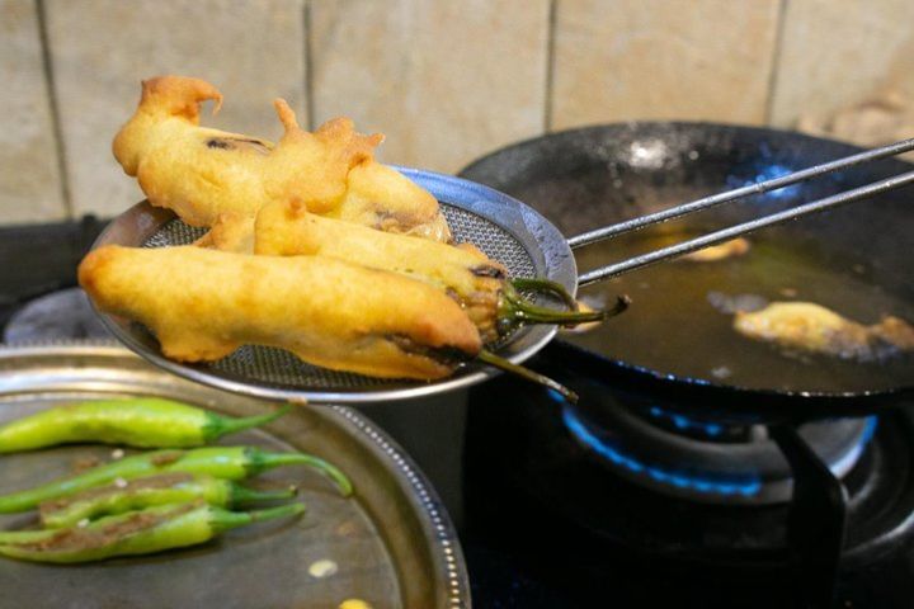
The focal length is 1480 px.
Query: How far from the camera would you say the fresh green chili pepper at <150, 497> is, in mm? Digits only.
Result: 508
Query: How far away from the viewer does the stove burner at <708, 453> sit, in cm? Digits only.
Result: 56.2
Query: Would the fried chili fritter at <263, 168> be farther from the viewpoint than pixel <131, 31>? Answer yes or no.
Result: No.
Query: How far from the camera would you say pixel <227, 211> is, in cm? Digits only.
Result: 41.8
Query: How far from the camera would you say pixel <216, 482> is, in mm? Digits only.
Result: 510
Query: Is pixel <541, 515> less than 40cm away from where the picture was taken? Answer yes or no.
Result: No.
